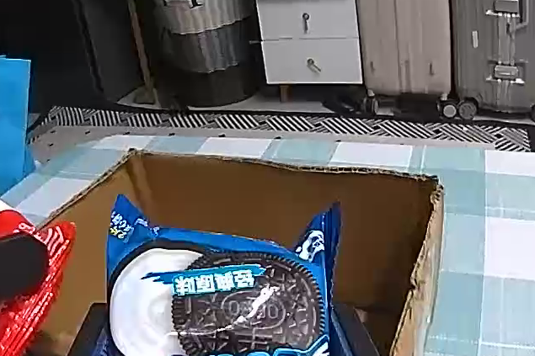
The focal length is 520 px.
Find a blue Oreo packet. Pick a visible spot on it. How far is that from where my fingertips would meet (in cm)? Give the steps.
Where the fingertips would meet: at (225, 333), depth ≈ 12.9 cm
Blue Oreo packet: at (219, 324), depth ≈ 10.7 cm
Ahead = object depth - fingertip depth = 10.7 - 12.9 = -2.2 cm
Right of the fingertips ≈ -0.1 cm
Down from the fingertips ≈ -0.8 cm
Straight-line distance = sqrt(ahead^2 + right^2 + down^2) = sqrt((-2.2)^2 + (-0.1)^2 + (-0.8)^2) = 2.3 cm
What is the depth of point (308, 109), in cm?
215.3
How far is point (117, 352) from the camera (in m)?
0.10
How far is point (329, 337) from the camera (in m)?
0.11
